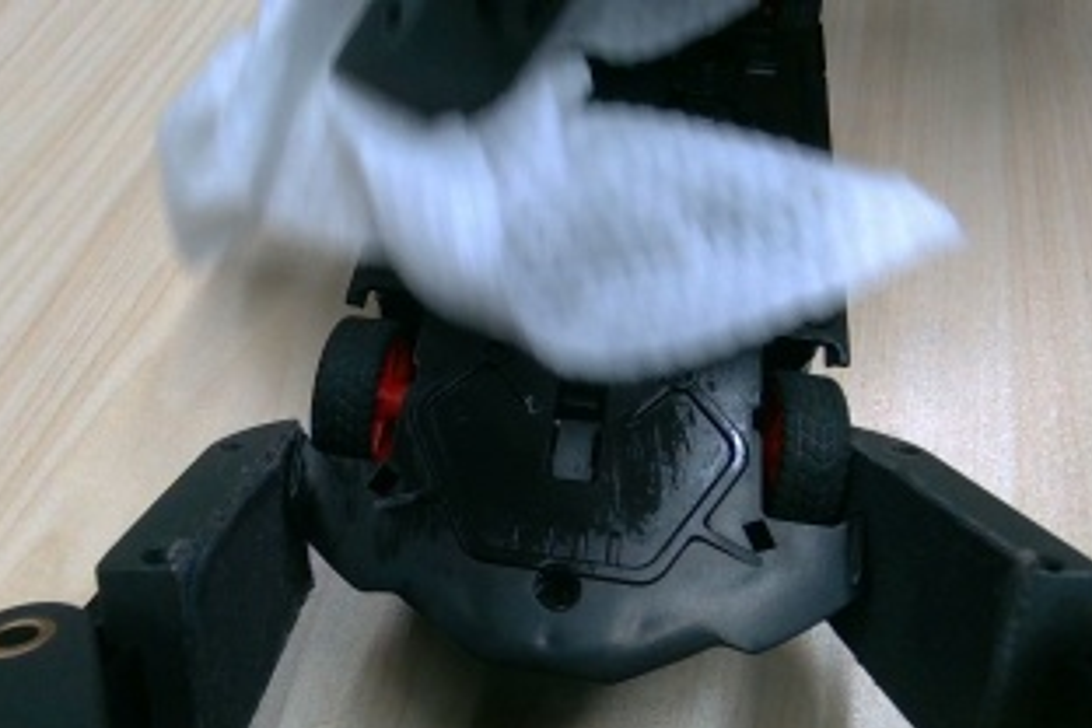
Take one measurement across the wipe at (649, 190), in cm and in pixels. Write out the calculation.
Real size ≈ 10.0 cm
Endpoints: (166, 190), (922, 190)
Size in the image = 922 − 166 = 756 px
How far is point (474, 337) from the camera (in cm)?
8.7
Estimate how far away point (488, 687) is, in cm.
11.1
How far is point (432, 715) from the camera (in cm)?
10.9
